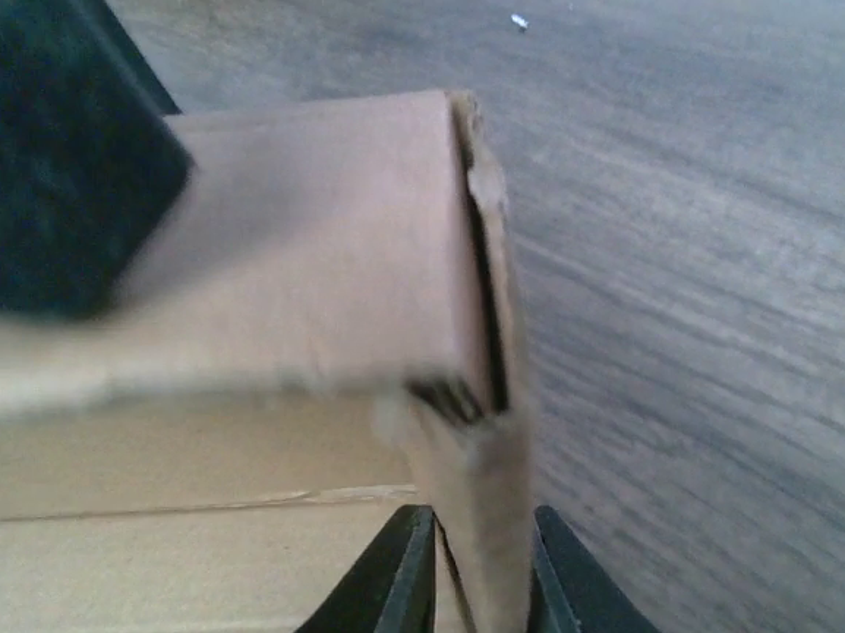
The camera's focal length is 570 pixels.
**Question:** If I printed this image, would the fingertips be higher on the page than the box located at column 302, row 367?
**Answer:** no

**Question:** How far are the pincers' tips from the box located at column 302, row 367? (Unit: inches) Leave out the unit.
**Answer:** 1.9

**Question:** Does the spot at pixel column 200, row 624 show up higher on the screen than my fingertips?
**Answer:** no

